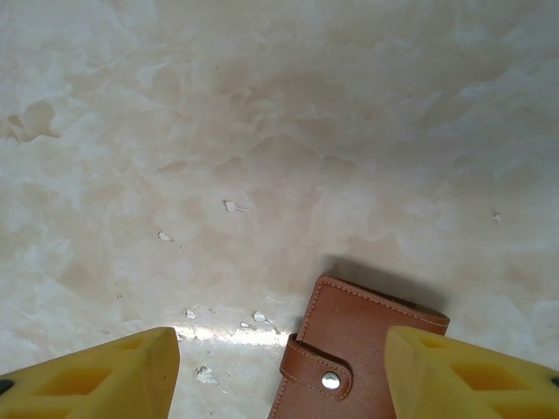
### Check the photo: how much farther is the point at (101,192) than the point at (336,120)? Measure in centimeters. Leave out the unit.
3.5

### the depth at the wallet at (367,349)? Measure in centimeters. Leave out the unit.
18.6

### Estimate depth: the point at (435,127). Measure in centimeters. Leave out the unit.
19.1

